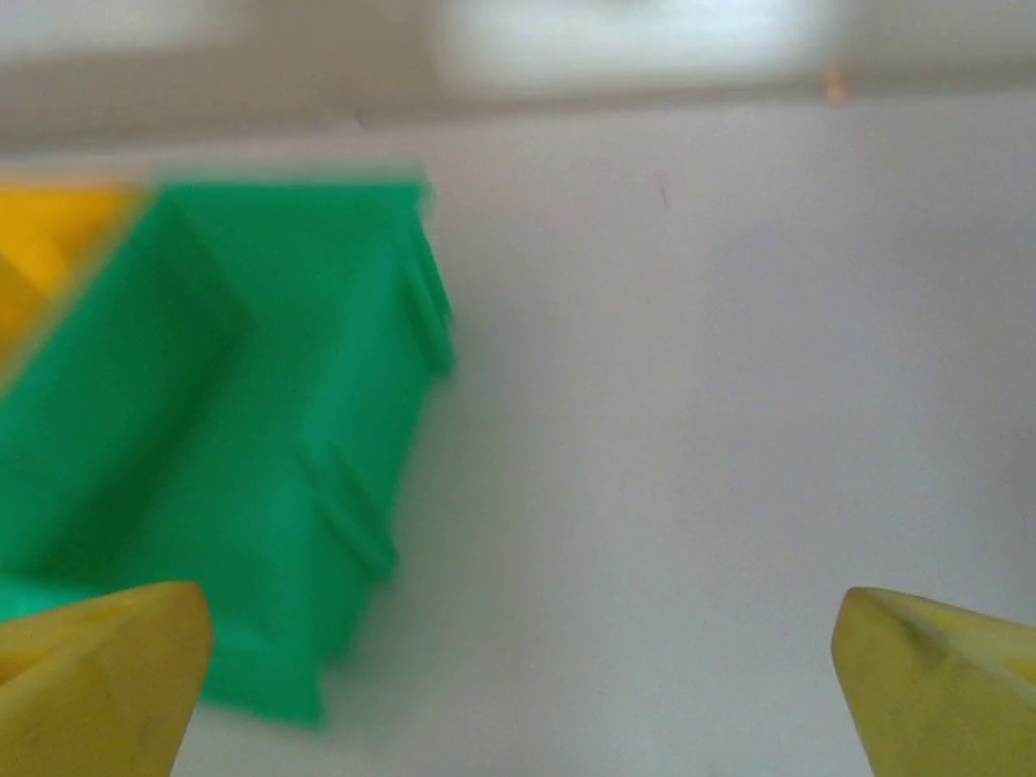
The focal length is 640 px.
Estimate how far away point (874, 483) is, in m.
0.222
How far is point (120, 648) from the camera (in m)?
0.075
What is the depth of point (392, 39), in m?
0.395
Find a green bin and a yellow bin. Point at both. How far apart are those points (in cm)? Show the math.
Green bin: pixel (211, 437), depth ~ 27.1 cm
Yellow bin: pixel (41, 243), depth ~ 29.2 cm
Difference across the image ~ 12.6 cm
Depth difference = 29.2 - 27.1 = 2.1 cm
Total distance = sqrt(difference across the image**2 + depth difference**2) = sqrt(12.6**2 + 2.1**2) = 12.8 cm
